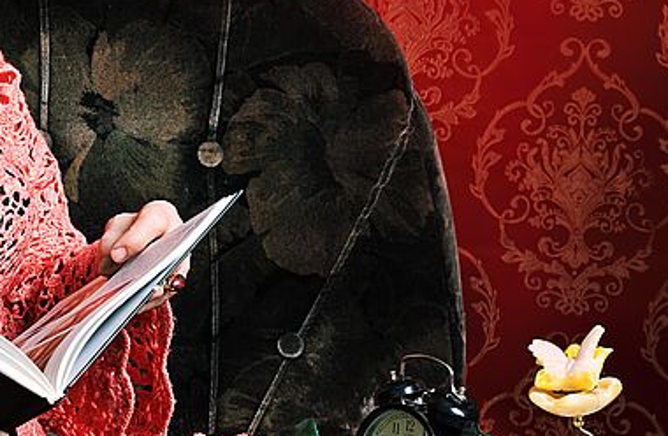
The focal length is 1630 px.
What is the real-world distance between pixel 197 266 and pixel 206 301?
2.1 inches

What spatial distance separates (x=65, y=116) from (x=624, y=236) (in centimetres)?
94

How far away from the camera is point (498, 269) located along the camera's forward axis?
107 inches

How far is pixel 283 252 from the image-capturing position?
93.6 inches

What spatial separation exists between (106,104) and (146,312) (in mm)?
546

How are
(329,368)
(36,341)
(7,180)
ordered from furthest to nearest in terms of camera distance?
(329,368), (7,180), (36,341)

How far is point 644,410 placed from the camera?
2724 millimetres

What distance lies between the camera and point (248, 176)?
238cm

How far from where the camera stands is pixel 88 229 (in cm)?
235

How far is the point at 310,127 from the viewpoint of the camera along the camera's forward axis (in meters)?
2.40

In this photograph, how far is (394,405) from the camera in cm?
180

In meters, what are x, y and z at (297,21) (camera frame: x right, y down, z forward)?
(-0.05, -0.29, 2.42)

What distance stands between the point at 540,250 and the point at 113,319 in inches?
53.0

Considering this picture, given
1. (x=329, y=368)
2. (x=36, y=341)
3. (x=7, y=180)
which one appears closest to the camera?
(x=36, y=341)

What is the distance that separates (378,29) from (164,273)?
103 centimetres

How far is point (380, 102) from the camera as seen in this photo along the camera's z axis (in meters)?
2.41

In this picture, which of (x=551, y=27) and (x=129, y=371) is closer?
(x=129, y=371)

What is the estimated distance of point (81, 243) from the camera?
2005 millimetres

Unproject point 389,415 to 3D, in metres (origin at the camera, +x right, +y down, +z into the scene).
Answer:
(0.06, 0.22, 1.81)

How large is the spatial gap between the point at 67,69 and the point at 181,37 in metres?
0.17

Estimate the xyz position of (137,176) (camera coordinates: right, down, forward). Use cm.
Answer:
(-28, -6, 236)

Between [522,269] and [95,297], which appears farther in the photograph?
[522,269]

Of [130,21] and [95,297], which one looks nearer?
[95,297]
